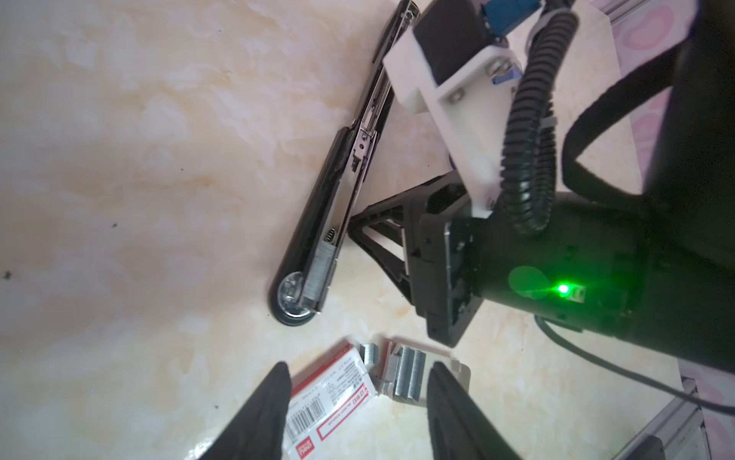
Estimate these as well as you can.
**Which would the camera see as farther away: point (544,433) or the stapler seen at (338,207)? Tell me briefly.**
Point (544,433) is the more distant one.

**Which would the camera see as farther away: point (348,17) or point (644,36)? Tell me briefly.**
Point (644,36) is the more distant one.

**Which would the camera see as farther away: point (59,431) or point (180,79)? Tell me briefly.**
Point (180,79) is the more distant one.

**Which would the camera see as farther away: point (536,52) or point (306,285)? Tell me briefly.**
Point (306,285) is the more distant one.

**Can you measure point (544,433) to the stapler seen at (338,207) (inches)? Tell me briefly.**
My estimate is 13.2in.

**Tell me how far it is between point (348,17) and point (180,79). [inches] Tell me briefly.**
Best guess: 6.3in.

